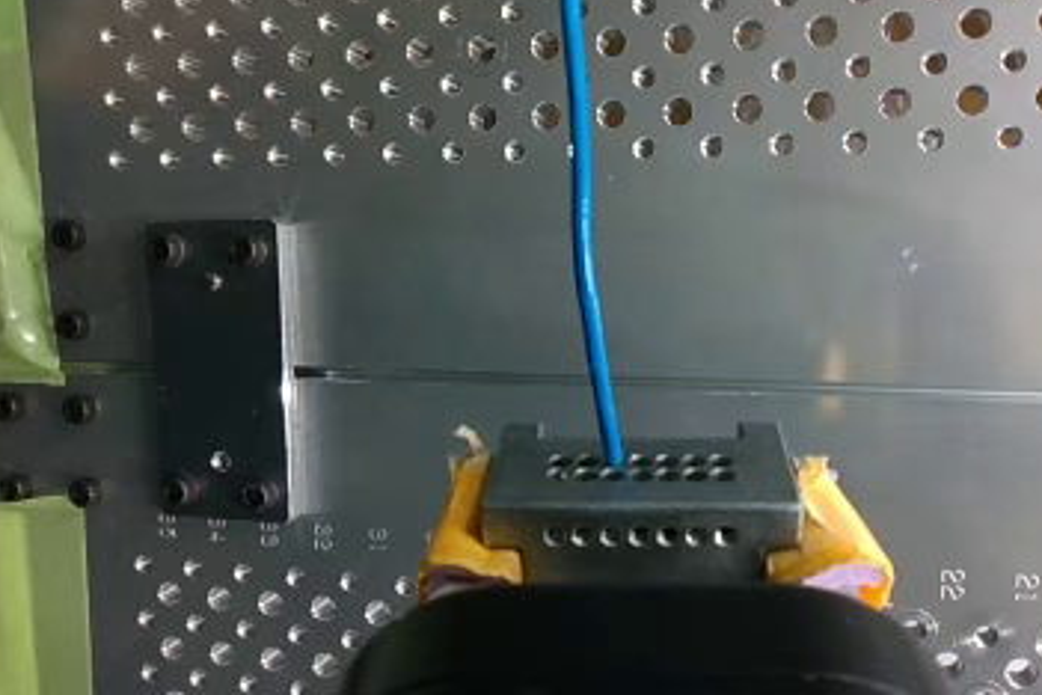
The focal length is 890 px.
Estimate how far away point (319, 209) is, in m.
0.29
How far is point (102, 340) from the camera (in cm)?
31.0
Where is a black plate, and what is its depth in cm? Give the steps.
Pixel: (221, 369)
Edge pixels: (211, 220), (220, 514)
Size in the image = sqrt((220 - 211)^2 + (514 - 220)^2) = 294 px
True size: about 9.8 cm
Distance = focal length * true size / size in the image = 890 * 9.8 / 294 = 29.7 cm
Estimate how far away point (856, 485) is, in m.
0.26
